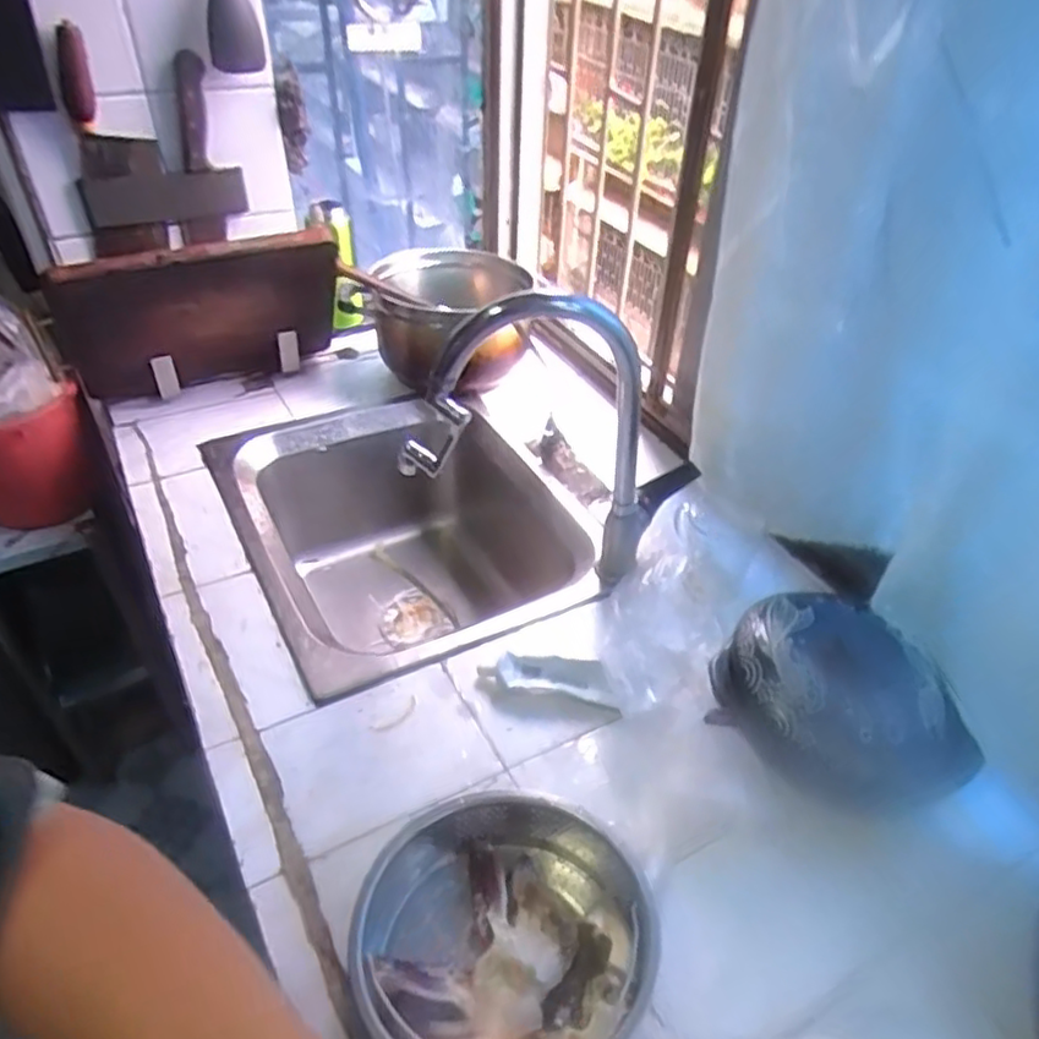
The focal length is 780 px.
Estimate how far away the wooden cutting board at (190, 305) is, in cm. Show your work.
Endpoints: (53, 329), (336, 286)
True span ≈ 38.9 cm
Span in pixels = √((336 − 53)² + (329 − 286)²) = 286 px
Distance = focal length × true span / span in pixels = 780 × 38.9 / 286 = 106.1 cm
